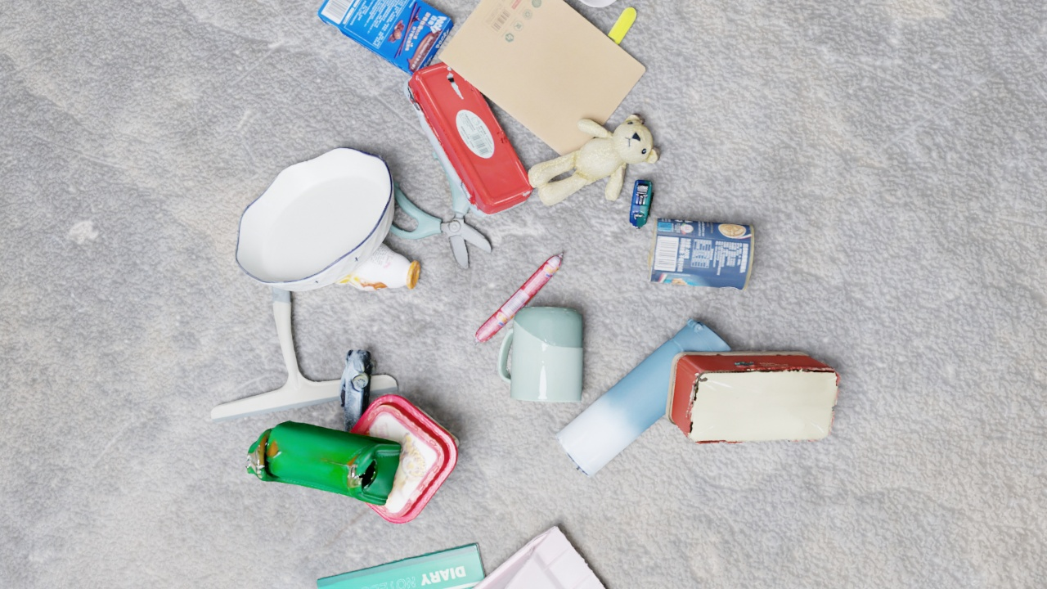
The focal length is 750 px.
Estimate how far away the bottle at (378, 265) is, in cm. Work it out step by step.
Endpoints: (337, 281), (419, 277)
True size ≈ 10.0 cm
Apparent size = √((419 − 337)² + (281 − 277)²) = 82 px
Depth = focal length × true size ÷ apparent size = 750 × 10.0 ÷ 82 = 91.5 cm
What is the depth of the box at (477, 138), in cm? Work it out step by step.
Endpoints: (426, 67), (509, 208)
True size ≈ 19.9 cm
Apparent size = √((509 − 426)² + (208 − 67)²) = 164 px
Depth = focal length × true size ÷ apparent size = 750 × 19.9 ÷ 164 = 91.0 cm
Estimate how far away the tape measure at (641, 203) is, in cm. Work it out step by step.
Endpoints: (645, 179), (637, 227)
True size ≈ 5.7 cm
Apparent size = √((645 − 637)² + (227 − 179)²) = 49 px
Depth = focal length × true size ÷ apparent size = 750 × 5.7 ÷ 49 = 87.2 cm
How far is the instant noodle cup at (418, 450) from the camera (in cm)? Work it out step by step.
Endpoints: (436, 421), (370, 507)
True size ≈ 12.5 cm
Apparent size = √((436 − 370)² + (507 − 421)²) = 108 px
Depth = focal length × true size ÷ apparent size = 750 × 12.5 ÷ 108 = 86.8 cm
